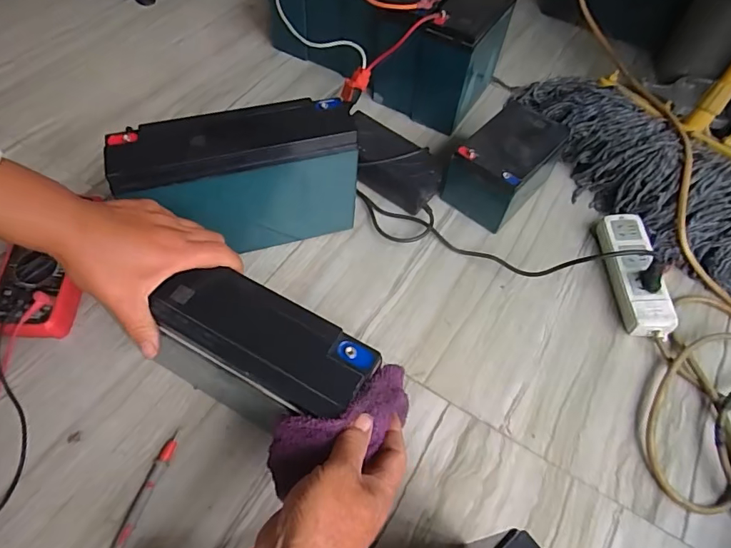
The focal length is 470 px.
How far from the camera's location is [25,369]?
20.79 inches

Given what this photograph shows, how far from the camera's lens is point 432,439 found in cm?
51.2

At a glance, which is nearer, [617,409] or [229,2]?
[617,409]

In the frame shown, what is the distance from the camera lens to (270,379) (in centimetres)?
36.8

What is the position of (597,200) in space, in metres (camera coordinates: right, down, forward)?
(0.354, -0.112, 0.719)

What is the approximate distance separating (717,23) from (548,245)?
0.566 m

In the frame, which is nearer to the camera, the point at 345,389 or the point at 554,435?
the point at 345,389

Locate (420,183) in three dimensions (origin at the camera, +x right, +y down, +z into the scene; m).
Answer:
(0.075, -0.125, 0.648)

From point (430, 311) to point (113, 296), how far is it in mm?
364

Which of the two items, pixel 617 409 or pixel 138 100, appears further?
pixel 138 100

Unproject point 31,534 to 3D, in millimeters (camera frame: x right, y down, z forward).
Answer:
(-316, 247, 446)

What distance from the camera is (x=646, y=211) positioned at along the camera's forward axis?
2.190 ft

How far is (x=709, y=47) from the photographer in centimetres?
85.0

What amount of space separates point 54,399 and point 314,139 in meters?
0.402

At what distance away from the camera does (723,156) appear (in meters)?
0.676

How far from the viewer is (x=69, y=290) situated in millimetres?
551

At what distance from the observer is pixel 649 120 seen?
0.708 meters

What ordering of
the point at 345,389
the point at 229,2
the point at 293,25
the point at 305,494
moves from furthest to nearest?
1. the point at 229,2
2. the point at 293,25
3. the point at 345,389
4. the point at 305,494

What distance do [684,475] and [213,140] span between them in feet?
2.021

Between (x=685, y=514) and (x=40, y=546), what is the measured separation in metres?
0.634

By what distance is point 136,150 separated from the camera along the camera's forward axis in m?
0.489

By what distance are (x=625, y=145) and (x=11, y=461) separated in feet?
2.849

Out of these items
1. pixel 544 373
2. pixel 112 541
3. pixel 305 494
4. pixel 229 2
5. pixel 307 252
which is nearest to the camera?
pixel 305 494
